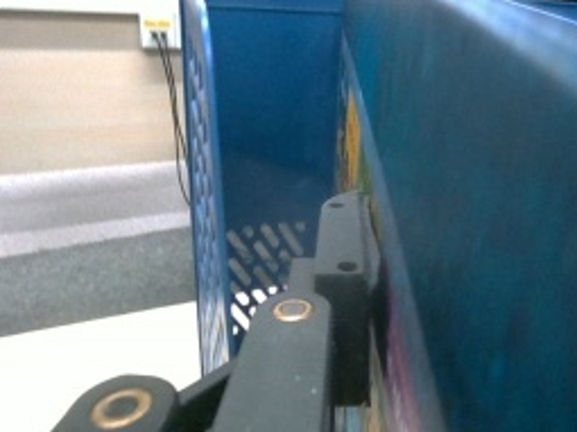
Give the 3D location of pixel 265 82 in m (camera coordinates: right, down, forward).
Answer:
(-0.011, -0.068, 0.252)

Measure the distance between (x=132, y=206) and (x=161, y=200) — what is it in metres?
0.102

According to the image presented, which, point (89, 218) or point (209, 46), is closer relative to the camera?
point (209, 46)

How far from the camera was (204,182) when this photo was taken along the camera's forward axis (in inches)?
8.11

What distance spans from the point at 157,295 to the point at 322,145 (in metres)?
1.259

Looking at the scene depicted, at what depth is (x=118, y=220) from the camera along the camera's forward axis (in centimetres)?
173.8

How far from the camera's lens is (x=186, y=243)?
1.654 meters

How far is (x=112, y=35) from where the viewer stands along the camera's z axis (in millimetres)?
1326

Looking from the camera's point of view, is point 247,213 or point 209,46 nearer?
point 209,46

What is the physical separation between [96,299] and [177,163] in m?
0.464

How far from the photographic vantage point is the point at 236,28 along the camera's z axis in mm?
234

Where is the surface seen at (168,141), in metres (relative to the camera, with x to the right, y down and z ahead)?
(-0.360, -0.229, 1.544)

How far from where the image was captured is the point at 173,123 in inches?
59.52

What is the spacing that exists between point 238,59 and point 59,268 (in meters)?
1.452

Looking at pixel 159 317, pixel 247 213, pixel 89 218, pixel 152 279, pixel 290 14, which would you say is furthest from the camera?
pixel 89 218

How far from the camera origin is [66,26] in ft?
4.221

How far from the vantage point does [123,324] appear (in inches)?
16.49

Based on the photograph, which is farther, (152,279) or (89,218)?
(89,218)

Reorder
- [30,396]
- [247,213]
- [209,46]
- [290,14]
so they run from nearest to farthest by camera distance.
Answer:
1. [209,46]
2. [290,14]
3. [247,213]
4. [30,396]

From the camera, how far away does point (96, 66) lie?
1361 millimetres

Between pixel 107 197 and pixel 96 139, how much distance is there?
0.418 m

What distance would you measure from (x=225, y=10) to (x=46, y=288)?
140.9 cm

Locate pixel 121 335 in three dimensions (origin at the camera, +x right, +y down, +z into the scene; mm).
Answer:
(-130, 94, 408)
